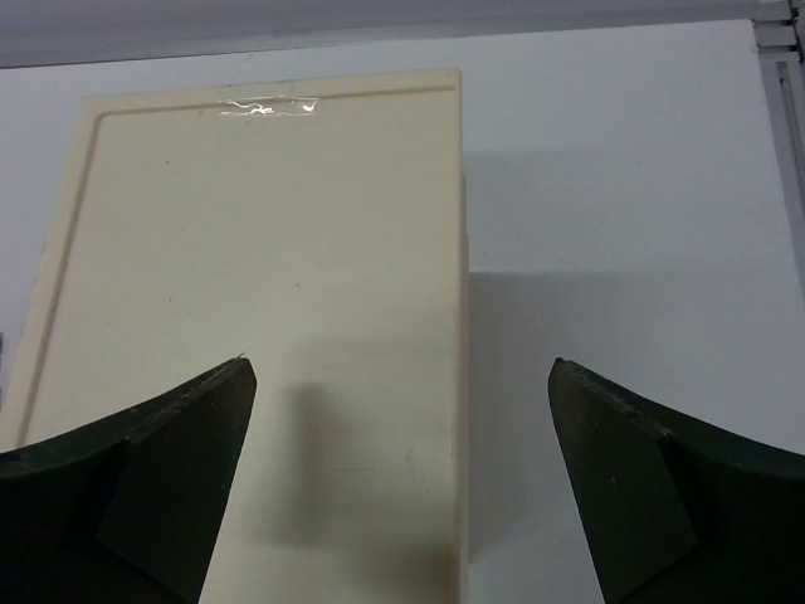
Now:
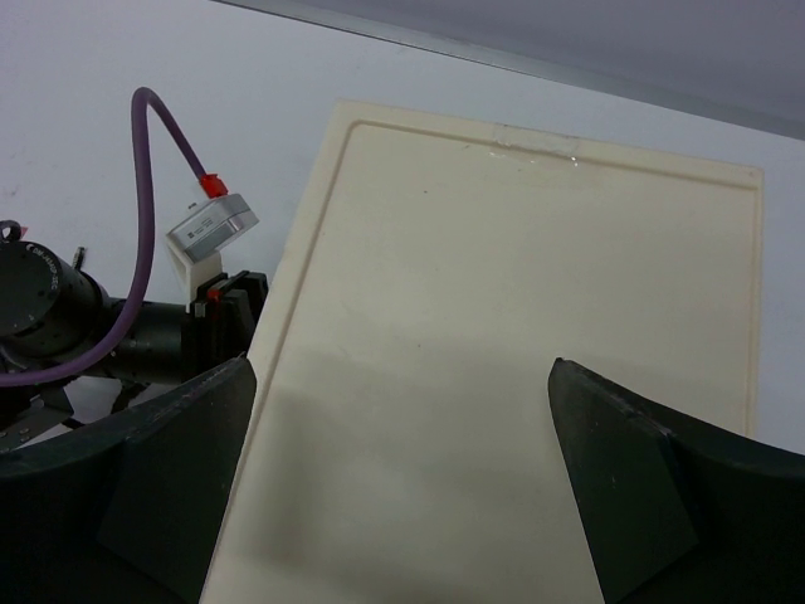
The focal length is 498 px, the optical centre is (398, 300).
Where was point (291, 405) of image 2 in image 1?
moved
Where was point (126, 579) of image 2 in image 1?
on the gripper
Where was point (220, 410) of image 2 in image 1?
on the gripper
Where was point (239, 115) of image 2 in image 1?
hidden
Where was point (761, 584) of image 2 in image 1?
on the gripper
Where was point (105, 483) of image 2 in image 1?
on the gripper
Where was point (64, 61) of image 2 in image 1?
out of view
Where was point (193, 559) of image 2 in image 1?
on the gripper
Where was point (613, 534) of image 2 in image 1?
on the gripper
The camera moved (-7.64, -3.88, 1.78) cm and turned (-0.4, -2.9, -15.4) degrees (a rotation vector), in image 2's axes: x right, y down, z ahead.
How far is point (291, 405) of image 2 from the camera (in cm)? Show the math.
Same point in image 1: it moved, so can't triangulate
Depth by eye ≈ 16.9 cm
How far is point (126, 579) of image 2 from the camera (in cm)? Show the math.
Same point in image 1: it moves with the camera, so can't triangulate
Depth by eye ≈ 8.3 cm
